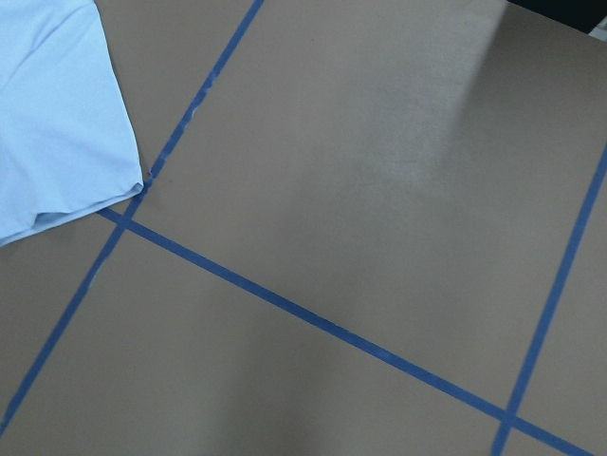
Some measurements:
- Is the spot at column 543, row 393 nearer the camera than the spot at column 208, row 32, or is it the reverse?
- The spot at column 543, row 393
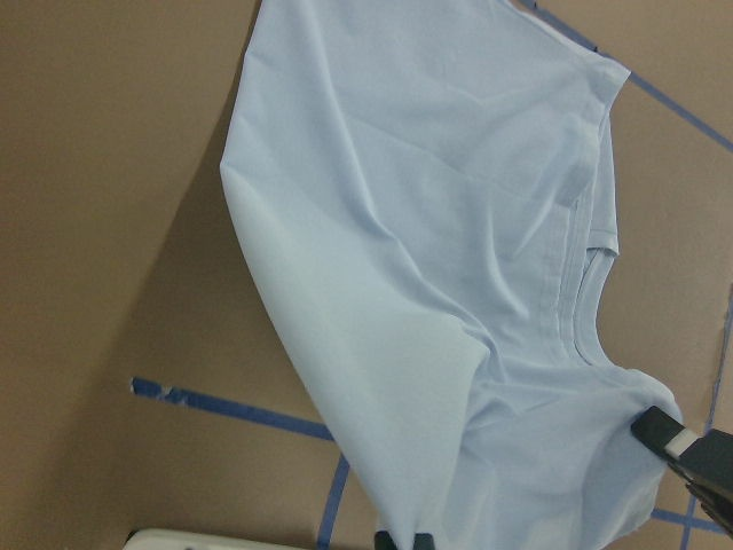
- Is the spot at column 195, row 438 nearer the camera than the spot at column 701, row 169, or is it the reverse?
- The spot at column 195, row 438
